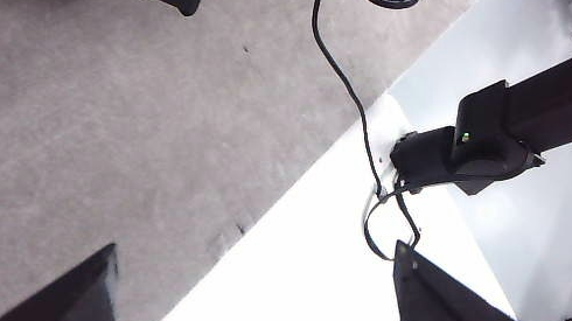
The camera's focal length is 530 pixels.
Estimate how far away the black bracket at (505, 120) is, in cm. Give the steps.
Physical size ≈ 8.6 cm
Edges: (490, 86), (527, 169)
Size in the image = √((527 − 490)² + (169 − 86)²) = 91 px
Distance from the camera = focal length × physical size ÷ size in the image = 530 × 8.6 ÷ 91 = 50.1 cm
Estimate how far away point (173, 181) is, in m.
0.405
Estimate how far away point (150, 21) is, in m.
0.425
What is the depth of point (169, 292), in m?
0.382
